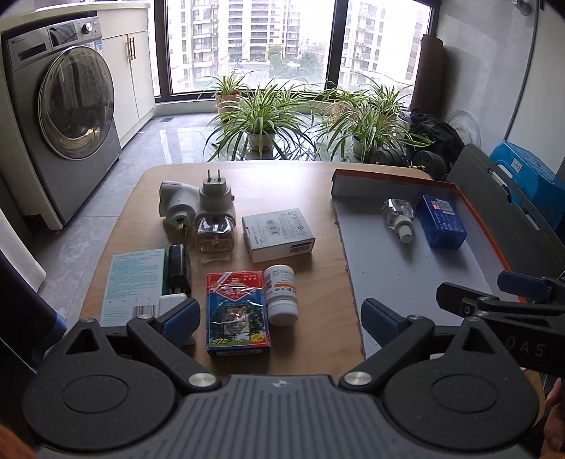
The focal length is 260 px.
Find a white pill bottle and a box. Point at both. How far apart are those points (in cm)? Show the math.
White pill bottle: at (279, 276), depth ≈ 25.6 cm
Box: at (273, 234), depth ≈ 30.4 cm
Difference across the image ≈ 4.2 cm
Depth difference = 30.4 - 25.6 = 4.8 cm
Distance = √(difference across the image² + depth difference²) = √(4.2² + 4.8²) = 6.4 cm
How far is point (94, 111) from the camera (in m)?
0.824
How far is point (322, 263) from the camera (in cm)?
31.0
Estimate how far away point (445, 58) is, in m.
1.176
